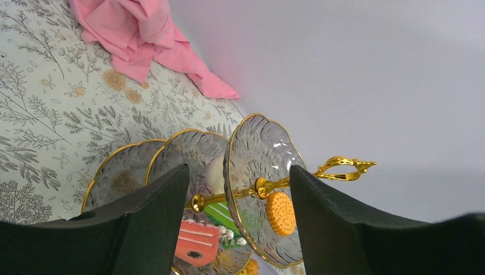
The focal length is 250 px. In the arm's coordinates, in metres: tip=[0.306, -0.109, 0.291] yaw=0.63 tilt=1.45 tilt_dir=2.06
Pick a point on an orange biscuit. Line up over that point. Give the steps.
Orange biscuit: pixel (280, 211)
Where the gripper would land: (76, 227)
Gap right in the picture: about 0.125 m
Gap up in the picture: about 0.007 m
Picture right, in the arm's axes = (cos(yaw), sin(yaw)) = (cos(0.63), sin(0.63)) = (0.808, 0.589)
Picture up, in the arm's axes = (-sin(yaw), cos(yaw)) = (-0.589, 0.808)
Move = gap right * picture right + gap up * picture up = 0.125 * (0.808, 0.589) + 0.007 * (-0.589, 0.808) = (0.097, 0.079) m
New position = tip + move = (0.306, -0.109) + (0.097, 0.079) = (0.403, -0.030) m
Distance to move = sqrt(0.097^2 + 0.079^2) = 0.125 m
Lined up before the move (within 0.02 m)? 0.125 >= 0.02, so no
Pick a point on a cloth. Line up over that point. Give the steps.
Cloth: pixel (130, 25)
Where the gripper would land: (76, 227)
Gap right in the picture: about -0.034 m, ignoring height (the point only appears right of the landing spot because of the viewpoint)
Gap up in the picture: about 0.315 m
Picture right, in the arm's axes = (cos(yaw), sin(yaw)) = (cos(0.63), sin(0.63)) = (0.808, 0.589)
Picture up, in the arm's axes = (-sin(yaw), cos(yaw)) = (-0.589, 0.808)
Move = gap right * picture right + gap up * picture up = -0.034 * (0.808, 0.589) + 0.315 * (-0.589, 0.808) = (-0.213, 0.234) m
New position = tip + move = (0.306, -0.109) + (-0.213, 0.234) = (0.093, 0.125) m
Distance to move = sqrt((-0.213)^2 + 0.234^2) = 0.316 m
Lined up before the move (within 0.02 m)? 0.316 >= 0.02, so no
